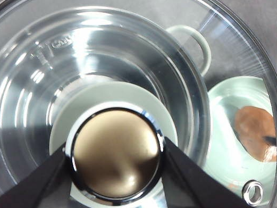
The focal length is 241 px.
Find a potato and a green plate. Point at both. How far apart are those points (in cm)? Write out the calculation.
Potato: at (256, 132), depth ≈ 38.7 cm
Green plate: at (228, 147), depth ≈ 40.1 cm
Difference across the image ≈ 4.7 cm
Depth difference = 40.1 - 38.7 = 1.4 cm
Total distance = sqrt(difference across the image^2 + depth difference^2) = sqrt(4.7^2 + 1.4^2) = 4.9 cm
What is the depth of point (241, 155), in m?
0.40
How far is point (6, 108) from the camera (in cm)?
22.8
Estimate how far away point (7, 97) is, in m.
0.22
